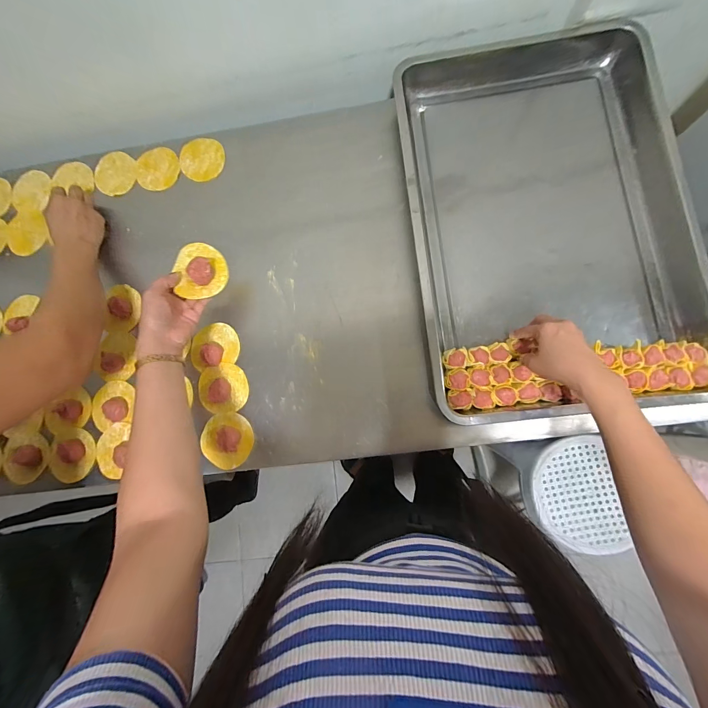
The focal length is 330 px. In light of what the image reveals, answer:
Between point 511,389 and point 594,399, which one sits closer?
point 594,399

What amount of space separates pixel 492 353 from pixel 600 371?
0.138 meters

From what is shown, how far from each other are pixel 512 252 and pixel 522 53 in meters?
0.361

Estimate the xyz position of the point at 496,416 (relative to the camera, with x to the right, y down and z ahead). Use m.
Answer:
(0.194, 0.085, 0.450)

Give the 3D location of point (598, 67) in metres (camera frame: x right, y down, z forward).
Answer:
(0.408, -0.478, 0.552)

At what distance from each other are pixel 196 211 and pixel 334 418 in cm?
43.8

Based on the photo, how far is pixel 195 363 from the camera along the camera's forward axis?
547mm

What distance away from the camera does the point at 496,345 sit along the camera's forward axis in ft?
1.574

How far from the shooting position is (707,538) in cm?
26.4

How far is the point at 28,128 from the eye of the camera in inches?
28.73

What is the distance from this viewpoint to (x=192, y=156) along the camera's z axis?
60.1 centimetres

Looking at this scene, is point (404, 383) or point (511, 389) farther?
point (404, 383)

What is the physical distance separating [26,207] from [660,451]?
100.4 cm

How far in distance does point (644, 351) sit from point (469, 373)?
0.238 metres

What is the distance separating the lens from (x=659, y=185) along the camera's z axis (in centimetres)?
49.2

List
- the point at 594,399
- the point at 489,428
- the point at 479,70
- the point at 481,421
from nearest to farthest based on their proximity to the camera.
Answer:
the point at 594,399 < the point at 481,421 < the point at 489,428 < the point at 479,70

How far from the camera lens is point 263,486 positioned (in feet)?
4.163

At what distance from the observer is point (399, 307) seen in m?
0.535

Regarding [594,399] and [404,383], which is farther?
[404,383]

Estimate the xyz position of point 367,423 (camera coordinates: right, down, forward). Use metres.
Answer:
(0.022, 0.109, 0.514)

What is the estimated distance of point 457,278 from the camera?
531 millimetres

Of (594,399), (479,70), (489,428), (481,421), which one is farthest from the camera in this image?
(479,70)

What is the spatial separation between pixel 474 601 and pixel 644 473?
0.228m
